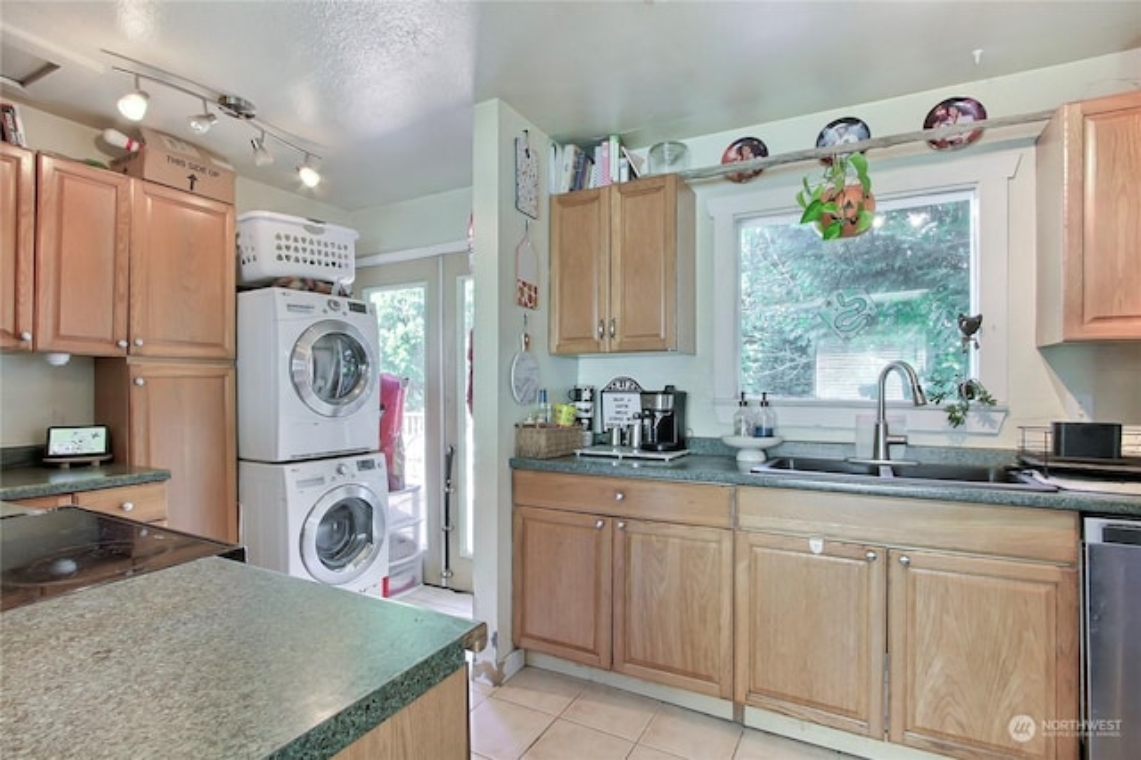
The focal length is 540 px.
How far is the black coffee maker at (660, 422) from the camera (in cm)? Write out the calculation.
Opposite edges: (666, 386), (666, 451)
True span ~ 30.7 cm
Apparent span = 451 - 386 = 65 px
Distance = focal length * true span / apparent span = 540 * 30.7 / 65 = 255.0 cm
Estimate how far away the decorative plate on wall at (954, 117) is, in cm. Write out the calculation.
Opposite edges: (924, 119), (986, 119)
True span ~ 24.8 cm
Apparent span = 986 - 924 = 62 px
Distance = focal length * true span / apparent span = 540 * 24.8 / 62 = 216.0 cm
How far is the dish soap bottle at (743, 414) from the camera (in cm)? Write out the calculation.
Opposite edges: (742, 391), (742, 437)
True span ~ 20.8 cm
Apparent span = 437 - 391 = 46 px
Distance = focal length * true span / apparent span = 540 * 20.8 / 46 = 244.2 cm
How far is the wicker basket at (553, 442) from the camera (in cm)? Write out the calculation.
Opposite edges: (514, 442), (583, 442)
True span ~ 30.7 cm
Apparent span = 583 - 514 = 69 px
Distance = focal length * true span / apparent span = 540 * 30.7 / 69 = 240.3 cm
